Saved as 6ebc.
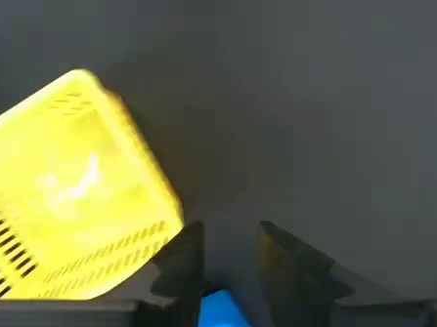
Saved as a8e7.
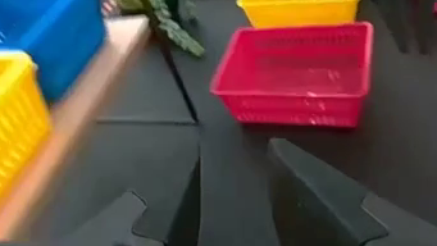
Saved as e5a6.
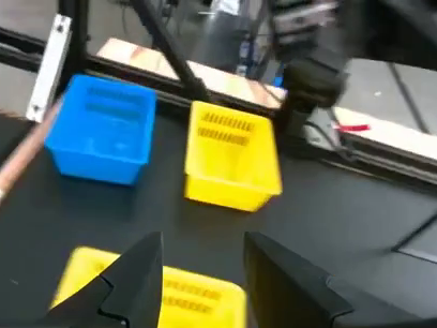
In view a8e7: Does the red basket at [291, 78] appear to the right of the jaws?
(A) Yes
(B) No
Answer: A
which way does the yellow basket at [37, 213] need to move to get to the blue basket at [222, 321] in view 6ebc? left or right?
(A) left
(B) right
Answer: B
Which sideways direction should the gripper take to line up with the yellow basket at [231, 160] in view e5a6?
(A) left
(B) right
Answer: B
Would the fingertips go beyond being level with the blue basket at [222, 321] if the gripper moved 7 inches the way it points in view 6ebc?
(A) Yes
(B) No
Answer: A
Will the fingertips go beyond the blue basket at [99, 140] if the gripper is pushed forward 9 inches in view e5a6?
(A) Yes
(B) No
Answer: B
